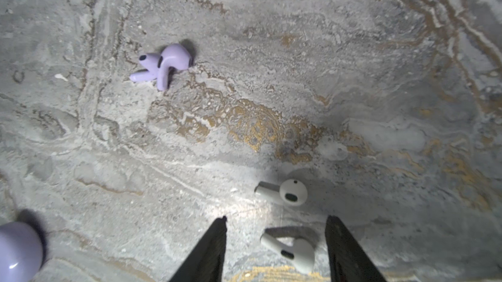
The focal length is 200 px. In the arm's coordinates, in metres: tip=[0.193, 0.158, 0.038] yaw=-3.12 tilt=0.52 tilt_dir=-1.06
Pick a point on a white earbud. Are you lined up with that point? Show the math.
White earbud: at (291, 193)
Where the gripper would land: (286, 202)
Gap right in the image ≈ 0.003 m
Gap up in the image ≈ 0.005 m
Image right, in the arm's axes = (cos(yaw), sin(yaw)) = (cos(-3.12), sin(-3.12)) = (-1.000, -0.022)
Image up, in the arm's axes = (-sin(yaw), cos(yaw)) = (0.022, -1.000)
Move = gap right * image right + gap up * image up = 0.003 * (-1.000, -0.022) + 0.005 * (0.022, -1.000) = (-0.003, -0.005) m
Target = tip + move = (0.193, 0.158) + (-0.003, -0.005) = (0.190, 0.153) m
Distance to move = sqrt((-0.003)^2 + (-0.005)^2) = 0.006 m
Lined up (within 0.02 m)? 0.006 < 0.02, so yes
